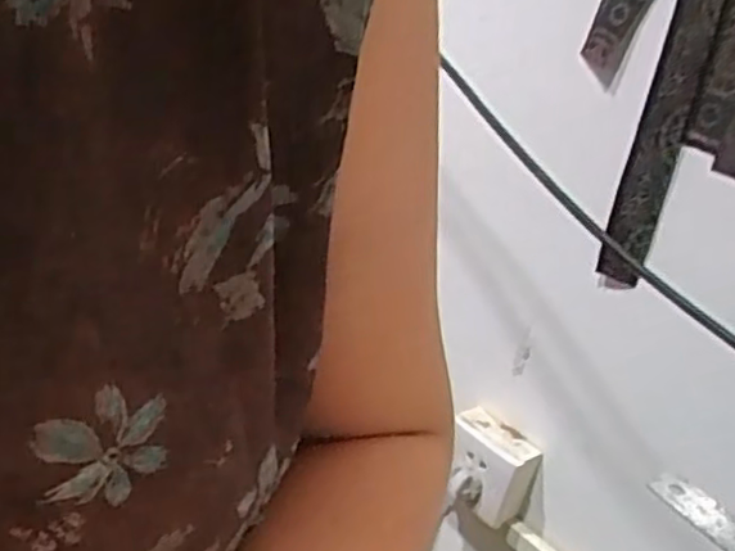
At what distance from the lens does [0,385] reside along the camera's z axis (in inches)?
6.70

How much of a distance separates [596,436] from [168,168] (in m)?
0.675

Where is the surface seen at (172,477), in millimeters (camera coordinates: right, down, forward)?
(-50, 52, 203)

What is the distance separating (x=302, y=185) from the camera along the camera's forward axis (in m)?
0.228

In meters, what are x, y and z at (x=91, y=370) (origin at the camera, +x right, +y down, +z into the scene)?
(-0.064, 0.022, 0.182)

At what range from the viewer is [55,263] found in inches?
6.71

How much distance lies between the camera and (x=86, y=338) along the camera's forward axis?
7.02 inches

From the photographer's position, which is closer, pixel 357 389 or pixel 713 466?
pixel 357 389

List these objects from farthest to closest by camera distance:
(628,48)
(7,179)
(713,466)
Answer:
(628,48)
(713,466)
(7,179)

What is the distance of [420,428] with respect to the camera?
1.131 feet

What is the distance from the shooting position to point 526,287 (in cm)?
87.7

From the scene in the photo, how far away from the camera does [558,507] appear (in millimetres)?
844

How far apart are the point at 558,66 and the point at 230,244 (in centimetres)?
63.9

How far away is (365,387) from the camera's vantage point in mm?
336

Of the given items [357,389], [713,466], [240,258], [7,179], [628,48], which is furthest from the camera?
[628,48]

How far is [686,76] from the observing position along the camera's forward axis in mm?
712

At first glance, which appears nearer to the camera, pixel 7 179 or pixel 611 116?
pixel 7 179

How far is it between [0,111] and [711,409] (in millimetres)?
606

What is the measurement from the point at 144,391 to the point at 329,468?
0.133 metres

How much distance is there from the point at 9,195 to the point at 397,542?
0.207 metres

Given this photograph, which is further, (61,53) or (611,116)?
(611,116)

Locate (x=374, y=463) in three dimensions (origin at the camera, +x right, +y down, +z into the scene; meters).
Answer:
(0.002, 0.074, 0.324)

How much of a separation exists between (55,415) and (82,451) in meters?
0.012
